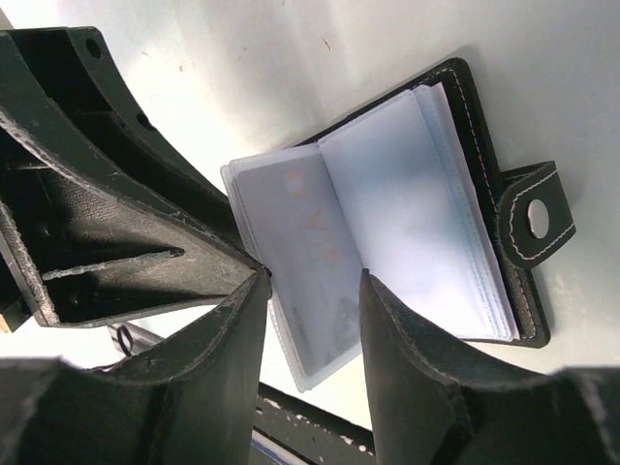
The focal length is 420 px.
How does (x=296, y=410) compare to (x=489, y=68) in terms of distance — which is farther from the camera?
(x=296, y=410)

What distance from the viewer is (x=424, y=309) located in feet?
0.561

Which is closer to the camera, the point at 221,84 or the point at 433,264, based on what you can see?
the point at 433,264

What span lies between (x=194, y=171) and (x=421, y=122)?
9.0 centimetres

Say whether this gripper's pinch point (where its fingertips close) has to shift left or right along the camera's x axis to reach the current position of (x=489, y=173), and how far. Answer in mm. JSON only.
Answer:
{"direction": "right", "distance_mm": 58}

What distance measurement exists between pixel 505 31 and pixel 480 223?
60mm

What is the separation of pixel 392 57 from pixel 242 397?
0.128m

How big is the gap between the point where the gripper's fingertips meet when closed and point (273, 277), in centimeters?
1.8

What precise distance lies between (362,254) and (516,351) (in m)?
0.073

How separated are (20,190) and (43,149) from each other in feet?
0.076

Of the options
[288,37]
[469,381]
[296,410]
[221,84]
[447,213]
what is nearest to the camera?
[469,381]

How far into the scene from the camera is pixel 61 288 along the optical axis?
154 millimetres

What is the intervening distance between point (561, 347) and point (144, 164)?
0.166 meters

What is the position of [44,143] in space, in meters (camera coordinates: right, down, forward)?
(-0.080, -0.027, 0.126)

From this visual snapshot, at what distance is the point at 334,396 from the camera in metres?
0.265

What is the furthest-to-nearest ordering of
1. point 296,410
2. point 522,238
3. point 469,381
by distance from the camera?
point 296,410, point 522,238, point 469,381

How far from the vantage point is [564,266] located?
132 millimetres

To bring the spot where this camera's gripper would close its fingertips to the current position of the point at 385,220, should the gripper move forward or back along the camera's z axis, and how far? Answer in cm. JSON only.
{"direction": "forward", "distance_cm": 2.2}

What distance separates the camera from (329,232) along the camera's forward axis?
183mm

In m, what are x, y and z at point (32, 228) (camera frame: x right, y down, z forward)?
(-0.095, -0.001, 0.143)

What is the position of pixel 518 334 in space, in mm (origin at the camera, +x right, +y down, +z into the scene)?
(73, 36, 143)

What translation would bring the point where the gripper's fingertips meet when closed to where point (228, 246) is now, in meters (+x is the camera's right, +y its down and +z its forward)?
(-0.030, -0.012, 0.001)

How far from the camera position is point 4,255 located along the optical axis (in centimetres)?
14.5

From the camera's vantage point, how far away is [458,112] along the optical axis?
0.137m

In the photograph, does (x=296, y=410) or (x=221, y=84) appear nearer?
(x=221, y=84)

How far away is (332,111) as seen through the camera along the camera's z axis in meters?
0.189

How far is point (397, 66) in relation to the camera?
156 mm
